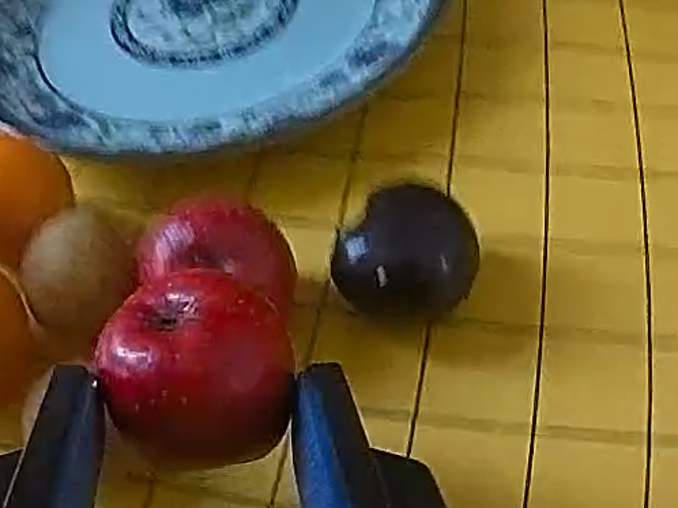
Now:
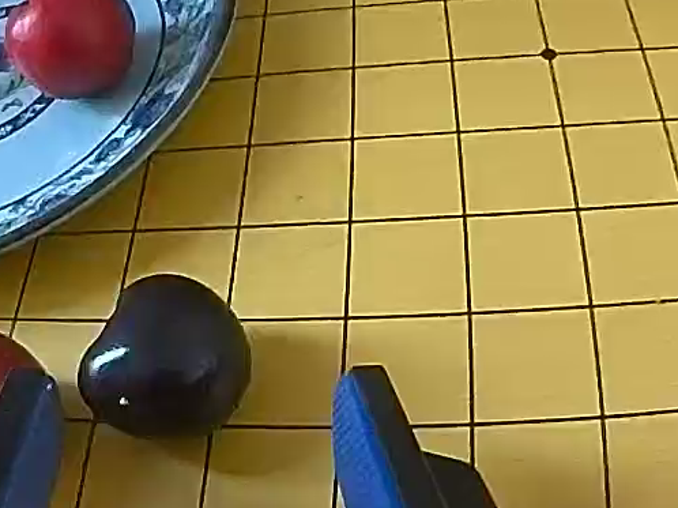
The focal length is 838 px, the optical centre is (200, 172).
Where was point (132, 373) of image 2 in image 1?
[382, 261]
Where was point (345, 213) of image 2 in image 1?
[543, 161]
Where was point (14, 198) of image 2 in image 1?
[241, 110]
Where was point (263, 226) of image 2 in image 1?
[472, 164]
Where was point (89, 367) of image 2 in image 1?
[344, 250]
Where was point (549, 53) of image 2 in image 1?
out of view
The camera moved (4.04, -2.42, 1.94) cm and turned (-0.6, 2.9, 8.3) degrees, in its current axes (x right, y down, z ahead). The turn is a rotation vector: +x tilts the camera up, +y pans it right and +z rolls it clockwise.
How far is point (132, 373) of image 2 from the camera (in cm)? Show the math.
Match in image 1: (382, 261)
Lens distortion: small
Without the rotation = (382, 261) rotated by (0.6, -2.9, -8.3) degrees = (348, 227)
Shift in x = 348 − 132 = 216 px
Pixels from centre = 348 − 200 = 148 px
Depth = (focal length × move right − pixels from centre × move ahead) ÷ shift = (838 × 4.04 − 148 × 1.94) ÷ 216 = (3385.52 − 287.12) ÷ 216 = 3098.4 ÷ 216 = 14.3 cm
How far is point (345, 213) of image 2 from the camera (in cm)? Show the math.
Match in image 1: (543, 161)
Lens distortion: too large to triangulate
Depth by eye ≈ 17.2 cm
